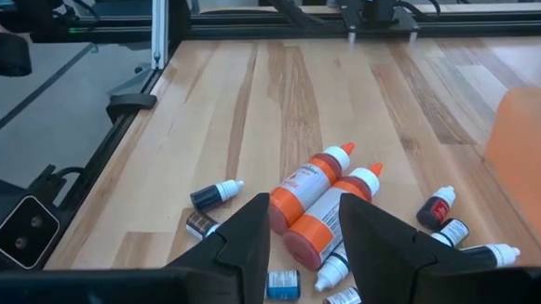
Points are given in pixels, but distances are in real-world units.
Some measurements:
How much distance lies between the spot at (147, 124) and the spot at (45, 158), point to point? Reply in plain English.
Straight-line distance, the spot at (147, 124) to the spot at (45, 158): 153.2 cm.

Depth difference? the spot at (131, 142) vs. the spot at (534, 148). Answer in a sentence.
Behind the spot at (534, 148), at a greater camera distance, sits the spot at (131, 142), by 10.0 cm.

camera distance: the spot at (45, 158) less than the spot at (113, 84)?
yes

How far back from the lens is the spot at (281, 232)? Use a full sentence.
The distance between the camera and the spot at (281, 232) comes out to 24.4 cm.

